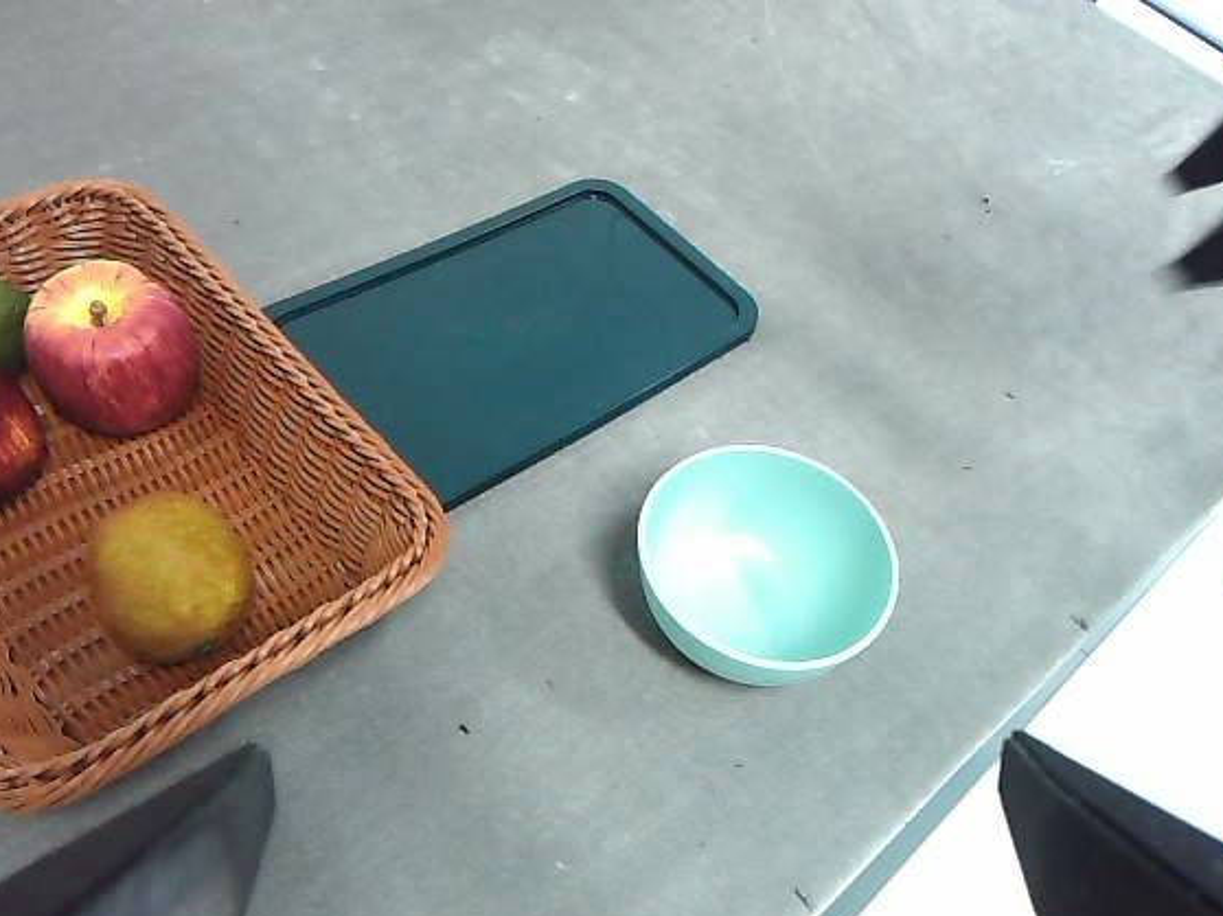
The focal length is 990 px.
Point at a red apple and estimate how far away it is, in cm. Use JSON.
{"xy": [110, 340], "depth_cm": 42.7}
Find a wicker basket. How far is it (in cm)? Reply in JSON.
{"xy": [38, 711], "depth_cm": 39.2}
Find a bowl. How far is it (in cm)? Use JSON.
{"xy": [768, 559], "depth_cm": 51.3}
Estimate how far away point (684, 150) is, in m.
0.71
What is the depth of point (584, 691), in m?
0.45
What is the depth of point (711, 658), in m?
0.45
